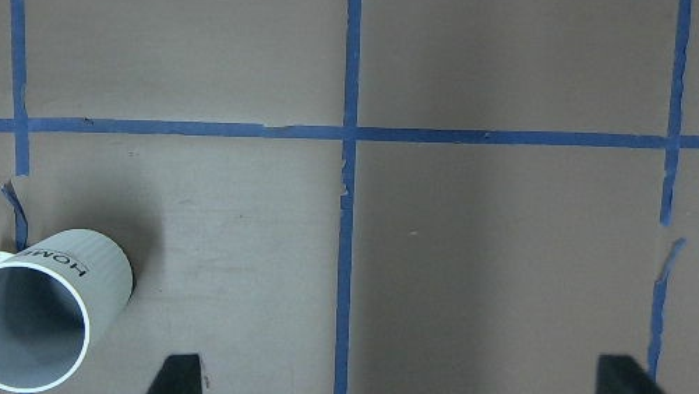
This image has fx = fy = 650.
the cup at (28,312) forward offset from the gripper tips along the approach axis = 11 in
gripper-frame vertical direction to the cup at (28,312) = down
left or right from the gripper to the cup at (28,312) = left
